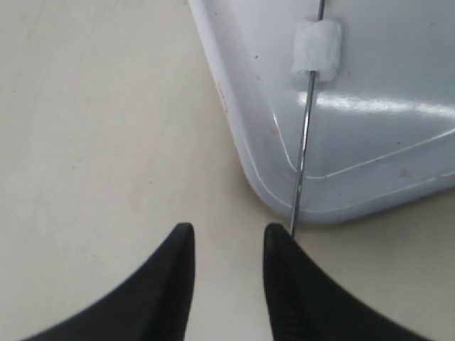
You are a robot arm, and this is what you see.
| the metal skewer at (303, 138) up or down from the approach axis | up |
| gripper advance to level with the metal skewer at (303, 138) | 5.1 cm |
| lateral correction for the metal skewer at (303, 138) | right |
